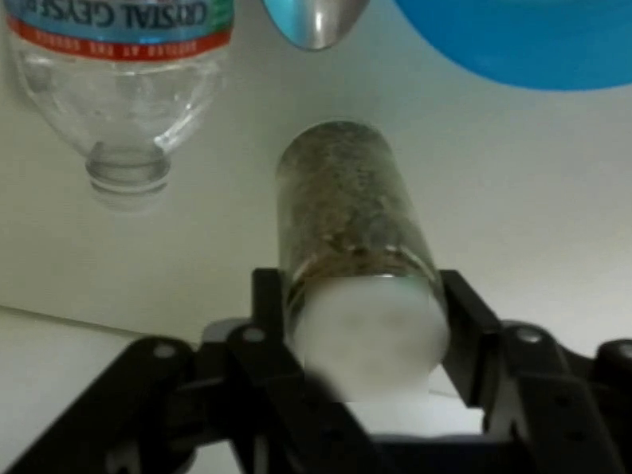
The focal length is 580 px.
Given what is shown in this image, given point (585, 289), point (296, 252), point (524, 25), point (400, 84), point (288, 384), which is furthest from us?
point (585, 289)

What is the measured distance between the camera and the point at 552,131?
229 mm

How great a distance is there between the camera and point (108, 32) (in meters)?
0.139

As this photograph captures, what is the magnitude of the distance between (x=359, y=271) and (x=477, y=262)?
5.54 inches

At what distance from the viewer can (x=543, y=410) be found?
0.098 metres

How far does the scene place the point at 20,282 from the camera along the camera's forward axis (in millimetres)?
260

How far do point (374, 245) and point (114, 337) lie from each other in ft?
0.595

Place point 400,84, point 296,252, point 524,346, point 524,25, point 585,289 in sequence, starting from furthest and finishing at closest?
1. point 585,289
2. point 400,84
3. point 524,25
4. point 296,252
5. point 524,346

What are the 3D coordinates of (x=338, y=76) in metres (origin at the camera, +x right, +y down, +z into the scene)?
(0.007, -0.057, 0.211)

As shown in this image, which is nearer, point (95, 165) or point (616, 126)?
point (95, 165)

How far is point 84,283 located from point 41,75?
13.3 cm

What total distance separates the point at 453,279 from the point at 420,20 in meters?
0.068

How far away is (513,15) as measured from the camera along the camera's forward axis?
0.604ft

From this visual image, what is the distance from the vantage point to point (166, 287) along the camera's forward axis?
0.868 feet

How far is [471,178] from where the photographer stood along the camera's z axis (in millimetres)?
239

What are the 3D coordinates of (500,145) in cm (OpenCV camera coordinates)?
(6.9, -3.4, 23.1)

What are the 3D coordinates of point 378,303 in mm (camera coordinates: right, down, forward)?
(14, 15, 136)

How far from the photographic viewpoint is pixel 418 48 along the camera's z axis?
20.6cm

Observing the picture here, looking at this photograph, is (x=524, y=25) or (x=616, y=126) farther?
(x=616, y=126)

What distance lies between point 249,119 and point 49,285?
0.128m

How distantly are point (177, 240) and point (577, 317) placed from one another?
0.186 metres

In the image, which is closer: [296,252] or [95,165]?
[296,252]

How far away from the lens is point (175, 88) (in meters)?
0.163
